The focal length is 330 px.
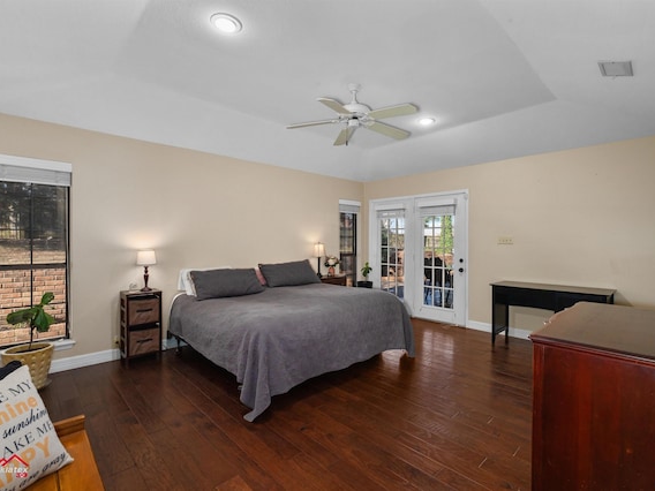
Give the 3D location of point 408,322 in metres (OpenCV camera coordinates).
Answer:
(0.91, 0.85, 3.67)

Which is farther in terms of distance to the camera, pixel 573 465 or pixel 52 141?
pixel 52 141

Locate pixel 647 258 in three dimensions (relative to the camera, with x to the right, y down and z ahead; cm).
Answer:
(344, 14, 346)

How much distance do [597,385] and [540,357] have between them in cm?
21

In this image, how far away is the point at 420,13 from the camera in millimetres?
2097

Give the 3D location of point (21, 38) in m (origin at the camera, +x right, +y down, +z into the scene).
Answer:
(-2.07, -1.40, 2.34)

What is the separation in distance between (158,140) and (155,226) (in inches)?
40.1

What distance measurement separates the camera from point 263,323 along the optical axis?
103 inches

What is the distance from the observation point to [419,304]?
5.62 meters

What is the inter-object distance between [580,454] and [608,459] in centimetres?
9

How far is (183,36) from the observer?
2485 millimetres

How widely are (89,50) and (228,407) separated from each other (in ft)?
9.73

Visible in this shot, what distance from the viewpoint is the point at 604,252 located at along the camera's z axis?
12.2 feet

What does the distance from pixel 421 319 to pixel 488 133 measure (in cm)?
303

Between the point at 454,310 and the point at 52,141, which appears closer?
the point at 52,141

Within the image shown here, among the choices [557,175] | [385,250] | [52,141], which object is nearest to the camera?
[52,141]

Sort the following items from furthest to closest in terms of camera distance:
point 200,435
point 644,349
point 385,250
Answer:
point 385,250 > point 200,435 > point 644,349

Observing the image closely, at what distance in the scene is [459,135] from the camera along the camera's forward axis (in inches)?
172

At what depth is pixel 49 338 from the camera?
3444mm

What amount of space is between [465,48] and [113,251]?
155 inches

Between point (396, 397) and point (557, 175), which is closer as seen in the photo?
point (396, 397)

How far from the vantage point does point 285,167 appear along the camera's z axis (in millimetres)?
5269

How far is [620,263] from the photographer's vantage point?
3626 millimetres
